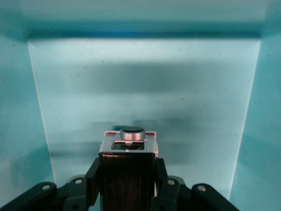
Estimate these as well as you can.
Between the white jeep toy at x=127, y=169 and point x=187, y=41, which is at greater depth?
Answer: point x=187, y=41
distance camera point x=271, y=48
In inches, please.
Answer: 5.9
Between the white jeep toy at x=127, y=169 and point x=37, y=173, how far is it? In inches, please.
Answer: 4.1
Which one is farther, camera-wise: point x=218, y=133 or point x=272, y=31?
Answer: point x=218, y=133
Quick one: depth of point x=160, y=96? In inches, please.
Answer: 6.9
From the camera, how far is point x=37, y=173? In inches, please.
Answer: 6.6
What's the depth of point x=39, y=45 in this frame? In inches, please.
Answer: 6.1
